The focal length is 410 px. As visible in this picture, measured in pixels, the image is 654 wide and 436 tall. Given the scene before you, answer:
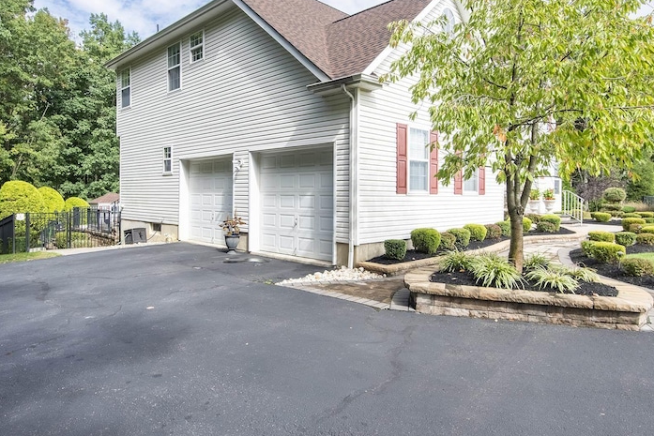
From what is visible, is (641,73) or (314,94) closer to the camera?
(641,73)

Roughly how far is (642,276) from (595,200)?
2109cm

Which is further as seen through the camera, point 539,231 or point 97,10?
point 97,10

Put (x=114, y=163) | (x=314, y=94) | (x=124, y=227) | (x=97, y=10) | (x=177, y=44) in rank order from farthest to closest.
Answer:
1. (x=97, y=10)
2. (x=114, y=163)
3. (x=124, y=227)
4. (x=177, y=44)
5. (x=314, y=94)

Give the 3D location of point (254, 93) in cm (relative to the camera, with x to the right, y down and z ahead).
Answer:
(-190, -325, 1043)

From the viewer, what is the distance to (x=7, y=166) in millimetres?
22154

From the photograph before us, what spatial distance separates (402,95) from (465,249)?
4087 millimetres

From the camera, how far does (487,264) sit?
6.18 m

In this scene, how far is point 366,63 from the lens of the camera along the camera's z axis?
8.72 meters

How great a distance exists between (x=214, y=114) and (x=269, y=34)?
125 inches

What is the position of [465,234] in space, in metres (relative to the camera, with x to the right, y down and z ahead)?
(3.40, 0.39, 10.59)

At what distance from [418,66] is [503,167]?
2.29m

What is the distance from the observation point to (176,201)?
13.4m

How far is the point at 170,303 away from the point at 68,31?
35.4 metres

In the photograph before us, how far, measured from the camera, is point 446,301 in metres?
5.77

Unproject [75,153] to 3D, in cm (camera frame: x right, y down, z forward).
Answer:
(-1655, -426, 2572)

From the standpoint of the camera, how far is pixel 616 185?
2796 cm

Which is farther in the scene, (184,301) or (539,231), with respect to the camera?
(539,231)

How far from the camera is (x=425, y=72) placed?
6.41 metres

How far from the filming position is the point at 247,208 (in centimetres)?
1086

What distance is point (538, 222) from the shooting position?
46.3 feet

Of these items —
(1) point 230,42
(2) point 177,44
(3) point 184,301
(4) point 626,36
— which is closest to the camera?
(4) point 626,36

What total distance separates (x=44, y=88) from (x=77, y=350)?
28.9m
